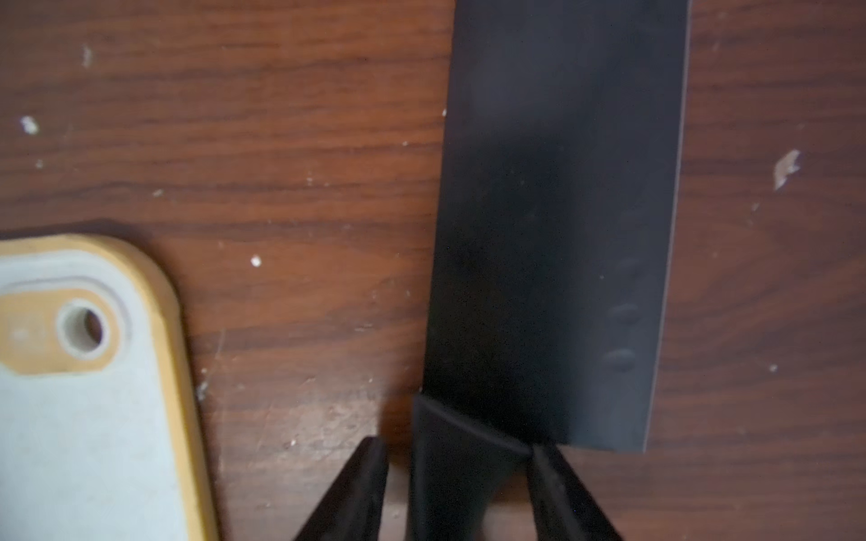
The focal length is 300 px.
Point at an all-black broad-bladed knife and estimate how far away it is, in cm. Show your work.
Pixel: (553, 235)
Endpoints: (434, 258), (666, 283)
Size in the image = sqrt((666 - 434)^2 + (283 - 258)^2) = 233 px
Actual size: about 7.1 cm
Distance from the camera = focal length * actual size / size in the image = 300 * 7.1 / 233 = 9.1 cm
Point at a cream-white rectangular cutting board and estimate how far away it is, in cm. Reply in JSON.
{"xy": [84, 422], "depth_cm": 9.8}
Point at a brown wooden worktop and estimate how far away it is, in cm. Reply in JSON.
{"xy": [280, 140], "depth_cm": 9.3}
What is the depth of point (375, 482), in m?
0.084
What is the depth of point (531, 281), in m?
0.092
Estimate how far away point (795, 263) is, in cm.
9.1
